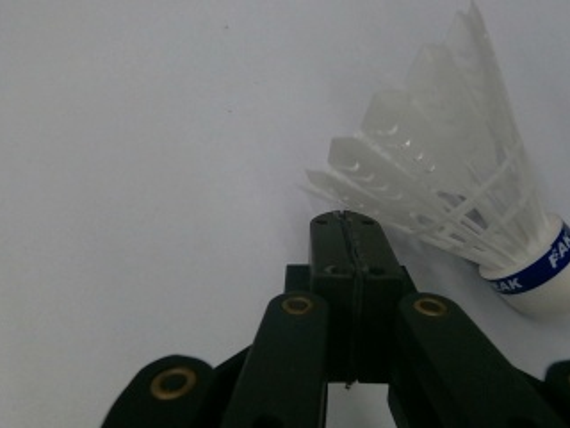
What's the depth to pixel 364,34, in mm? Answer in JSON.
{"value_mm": 153}
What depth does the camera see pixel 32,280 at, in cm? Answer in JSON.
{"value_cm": 13.6}
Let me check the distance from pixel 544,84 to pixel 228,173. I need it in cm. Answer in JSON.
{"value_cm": 12.0}
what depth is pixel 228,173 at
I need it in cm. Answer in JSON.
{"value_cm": 13.9}
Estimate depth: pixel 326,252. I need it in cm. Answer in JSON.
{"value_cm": 8.2}
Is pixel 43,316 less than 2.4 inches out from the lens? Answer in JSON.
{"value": false}
